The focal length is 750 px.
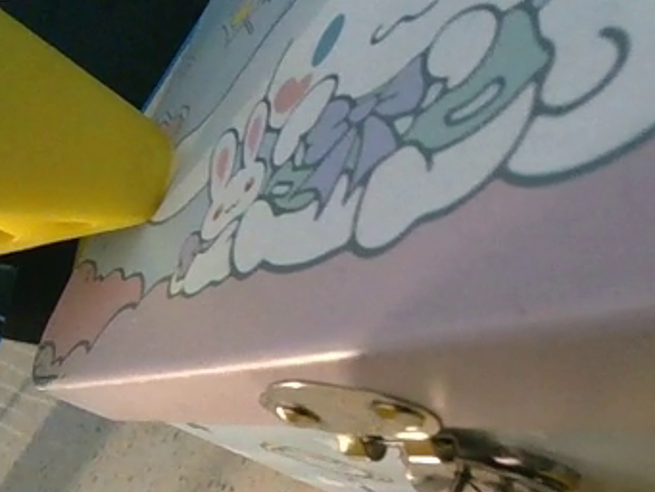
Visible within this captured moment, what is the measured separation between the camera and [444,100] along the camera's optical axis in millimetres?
66

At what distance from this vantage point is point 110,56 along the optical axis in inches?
26.68

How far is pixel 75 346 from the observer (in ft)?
0.388

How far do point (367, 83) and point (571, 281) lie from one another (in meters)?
0.042

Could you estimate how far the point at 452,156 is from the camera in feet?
0.199

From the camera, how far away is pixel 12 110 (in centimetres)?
11.1

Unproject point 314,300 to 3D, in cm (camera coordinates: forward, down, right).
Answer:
(6.4, 0.5, -0.1)

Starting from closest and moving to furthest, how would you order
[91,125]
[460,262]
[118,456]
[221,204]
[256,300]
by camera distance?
1. [460,262]
2. [256,300]
3. [221,204]
4. [91,125]
5. [118,456]

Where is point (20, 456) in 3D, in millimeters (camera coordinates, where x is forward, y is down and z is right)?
(398, 110, -160)

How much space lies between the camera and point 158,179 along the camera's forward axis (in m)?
0.123

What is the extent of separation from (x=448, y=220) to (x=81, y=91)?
78 mm

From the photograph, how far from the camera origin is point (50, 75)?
0.114 meters

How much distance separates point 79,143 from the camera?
0.380 feet

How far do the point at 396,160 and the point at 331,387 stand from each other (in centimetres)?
2.1

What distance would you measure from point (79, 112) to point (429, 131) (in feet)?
0.226

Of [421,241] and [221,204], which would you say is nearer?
[421,241]

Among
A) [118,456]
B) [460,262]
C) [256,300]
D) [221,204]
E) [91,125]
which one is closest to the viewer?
[460,262]

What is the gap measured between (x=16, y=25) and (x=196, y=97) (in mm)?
33

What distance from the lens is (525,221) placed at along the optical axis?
5.0cm

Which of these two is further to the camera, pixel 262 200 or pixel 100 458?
pixel 100 458

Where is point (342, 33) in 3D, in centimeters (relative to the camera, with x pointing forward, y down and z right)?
(9.3, -2.5, 0.2)

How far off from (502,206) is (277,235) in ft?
0.097

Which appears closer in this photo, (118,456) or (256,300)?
(256,300)
